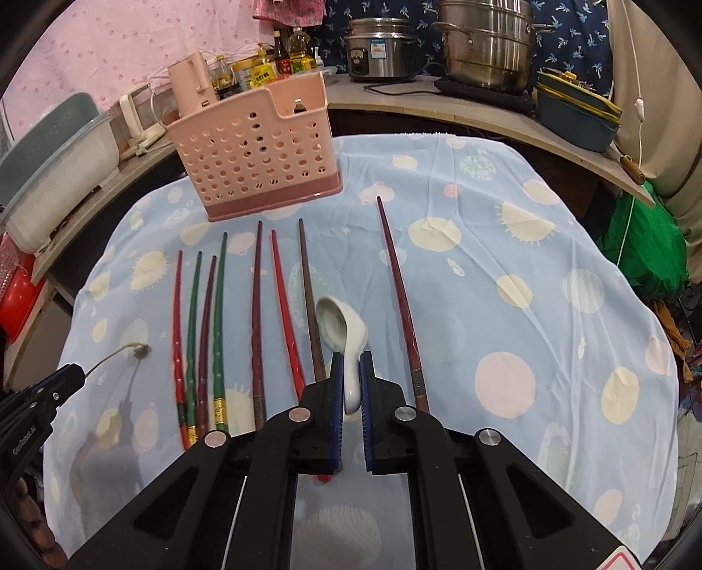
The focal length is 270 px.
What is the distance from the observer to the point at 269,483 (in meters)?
0.049

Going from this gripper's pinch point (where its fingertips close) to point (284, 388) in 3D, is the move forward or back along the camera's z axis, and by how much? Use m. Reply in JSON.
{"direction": "forward", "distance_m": 0.046}

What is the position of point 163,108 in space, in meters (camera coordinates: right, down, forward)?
(-0.706, -0.697, 0.644)

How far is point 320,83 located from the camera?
0.780 feet

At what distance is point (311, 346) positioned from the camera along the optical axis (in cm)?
19.2

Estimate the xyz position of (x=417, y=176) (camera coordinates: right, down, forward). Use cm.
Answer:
(7.9, -14.6, 30.6)

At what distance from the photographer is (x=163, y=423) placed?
0.526 feet

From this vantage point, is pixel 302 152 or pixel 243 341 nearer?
pixel 243 341

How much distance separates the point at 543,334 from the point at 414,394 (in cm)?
11.2

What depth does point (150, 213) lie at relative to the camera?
13.96 inches

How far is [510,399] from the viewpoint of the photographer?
0.482 ft

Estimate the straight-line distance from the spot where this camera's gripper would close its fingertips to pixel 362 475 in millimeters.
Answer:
70

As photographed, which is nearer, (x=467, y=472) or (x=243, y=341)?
(x=467, y=472)

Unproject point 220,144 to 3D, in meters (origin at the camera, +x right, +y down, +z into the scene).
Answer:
(-0.144, -0.165, 0.239)

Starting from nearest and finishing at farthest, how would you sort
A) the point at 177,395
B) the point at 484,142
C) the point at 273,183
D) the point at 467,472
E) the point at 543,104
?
the point at 467,472 < the point at 177,395 < the point at 273,183 < the point at 484,142 < the point at 543,104

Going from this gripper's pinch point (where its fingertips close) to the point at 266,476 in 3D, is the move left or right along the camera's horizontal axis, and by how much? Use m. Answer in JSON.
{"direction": "left", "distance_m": 0.022}

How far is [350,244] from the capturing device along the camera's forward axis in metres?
0.252

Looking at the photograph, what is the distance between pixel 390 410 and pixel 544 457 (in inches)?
5.22

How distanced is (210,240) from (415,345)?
258 mm

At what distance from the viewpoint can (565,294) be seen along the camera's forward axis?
0.185m

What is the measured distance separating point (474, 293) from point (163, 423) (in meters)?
0.272

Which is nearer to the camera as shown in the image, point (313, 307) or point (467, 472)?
point (467, 472)

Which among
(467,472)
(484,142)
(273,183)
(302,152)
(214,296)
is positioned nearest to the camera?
(467,472)

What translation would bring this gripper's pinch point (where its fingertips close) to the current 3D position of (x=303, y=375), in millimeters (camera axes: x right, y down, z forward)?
(-35, 18, 50)

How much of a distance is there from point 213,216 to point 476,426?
0.366 meters

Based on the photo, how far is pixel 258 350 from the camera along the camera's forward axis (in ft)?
0.629

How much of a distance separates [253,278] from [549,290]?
0.878 feet
